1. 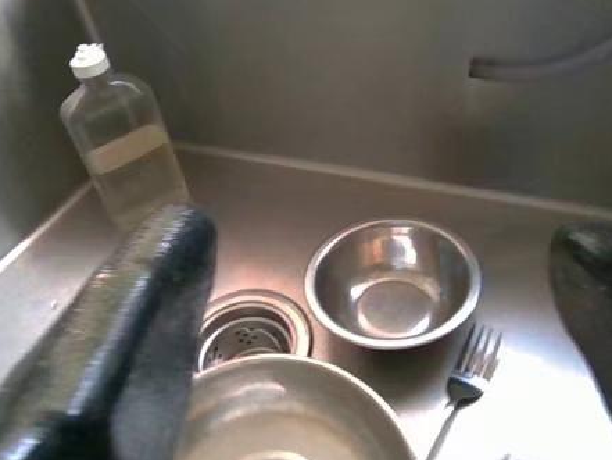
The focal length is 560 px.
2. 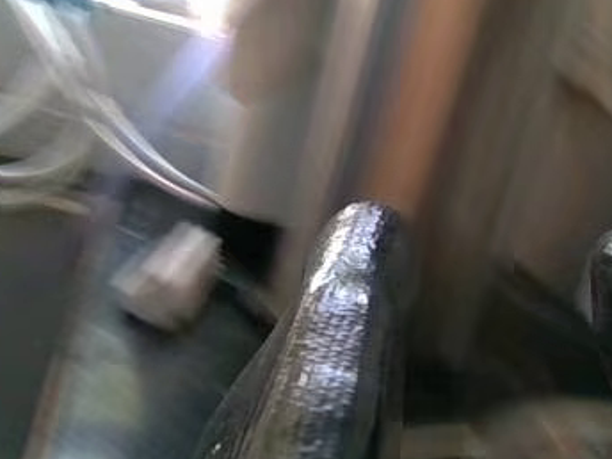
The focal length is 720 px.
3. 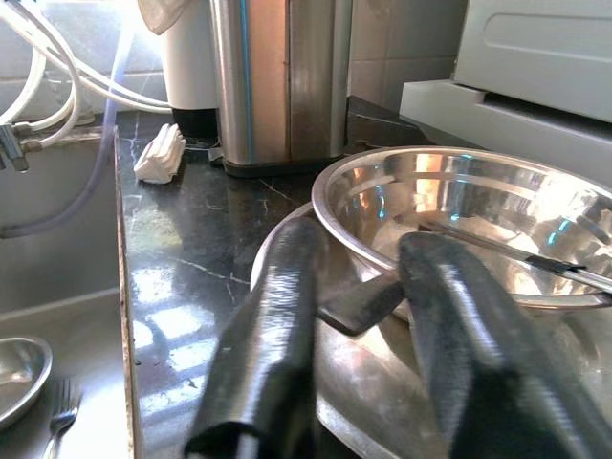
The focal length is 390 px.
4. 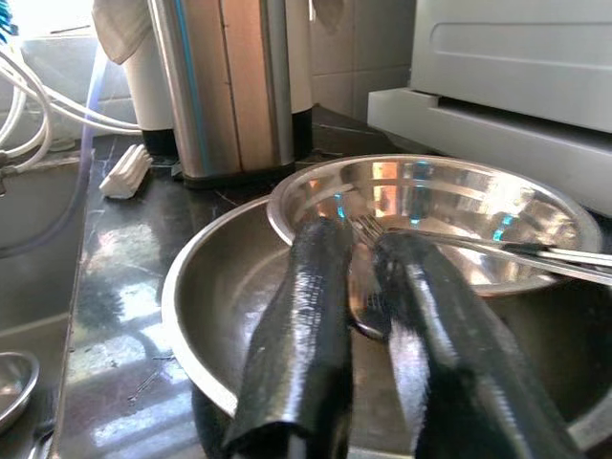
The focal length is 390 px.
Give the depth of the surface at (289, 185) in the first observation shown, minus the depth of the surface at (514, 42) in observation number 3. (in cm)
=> 14.4
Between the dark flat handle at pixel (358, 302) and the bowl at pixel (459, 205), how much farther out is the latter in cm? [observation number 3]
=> 12.9
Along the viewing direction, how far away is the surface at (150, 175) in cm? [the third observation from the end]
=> 49.8
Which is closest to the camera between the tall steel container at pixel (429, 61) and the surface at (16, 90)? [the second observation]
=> tall steel container at pixel (429, 61)
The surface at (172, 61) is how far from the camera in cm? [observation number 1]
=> 54.7
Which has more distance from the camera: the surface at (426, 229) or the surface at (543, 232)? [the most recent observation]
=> surface at (426, 229)
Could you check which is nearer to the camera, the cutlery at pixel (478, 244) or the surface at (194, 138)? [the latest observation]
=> cutlery at pixel (478, 244)
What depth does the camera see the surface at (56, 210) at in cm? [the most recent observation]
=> 48.7
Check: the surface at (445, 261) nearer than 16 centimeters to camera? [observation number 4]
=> Yes.
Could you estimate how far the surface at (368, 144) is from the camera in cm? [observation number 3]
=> 40.8
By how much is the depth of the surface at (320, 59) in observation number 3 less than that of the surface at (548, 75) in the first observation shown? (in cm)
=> 9.0
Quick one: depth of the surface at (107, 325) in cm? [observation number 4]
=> 19.9
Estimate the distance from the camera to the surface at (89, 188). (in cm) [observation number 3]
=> 46.2
